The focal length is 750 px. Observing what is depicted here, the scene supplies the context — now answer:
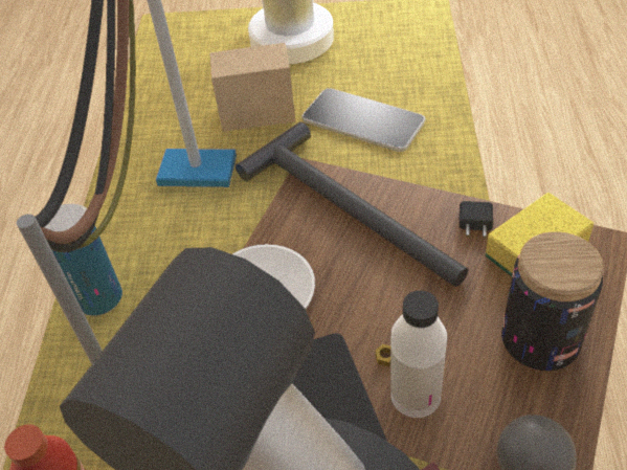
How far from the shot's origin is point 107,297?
32.41 inches

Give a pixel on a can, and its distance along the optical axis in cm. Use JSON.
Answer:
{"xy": [87, 267], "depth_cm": 77.8}

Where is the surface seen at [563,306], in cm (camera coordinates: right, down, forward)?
(22.2, 6.3, 67.0)

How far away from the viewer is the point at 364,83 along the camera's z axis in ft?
3.56

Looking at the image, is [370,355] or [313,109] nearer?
[370,355]

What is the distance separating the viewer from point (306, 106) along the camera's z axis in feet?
3.48

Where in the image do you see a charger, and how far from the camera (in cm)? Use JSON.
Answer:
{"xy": [475, 217], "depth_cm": 87.2}

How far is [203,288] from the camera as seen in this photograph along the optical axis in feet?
1.27

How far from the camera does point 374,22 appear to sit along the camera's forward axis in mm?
1188

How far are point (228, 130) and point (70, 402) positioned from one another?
70.8 centimetres

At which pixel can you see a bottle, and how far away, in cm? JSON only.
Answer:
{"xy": [418, 356], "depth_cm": 65.1}

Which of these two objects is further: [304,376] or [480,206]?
[480,206]

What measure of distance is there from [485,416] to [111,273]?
0.42 m

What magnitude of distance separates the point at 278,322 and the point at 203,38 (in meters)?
0.89

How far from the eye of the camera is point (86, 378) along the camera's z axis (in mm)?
368

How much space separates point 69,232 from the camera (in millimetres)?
598

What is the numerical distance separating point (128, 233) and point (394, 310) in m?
0.34

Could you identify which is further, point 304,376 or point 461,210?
point 461,210

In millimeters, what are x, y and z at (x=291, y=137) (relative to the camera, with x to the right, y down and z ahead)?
(-29, -128, 980)

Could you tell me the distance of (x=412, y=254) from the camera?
847 millimetres

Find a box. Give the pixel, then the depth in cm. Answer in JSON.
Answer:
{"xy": [252, 87], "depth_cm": 98.7}
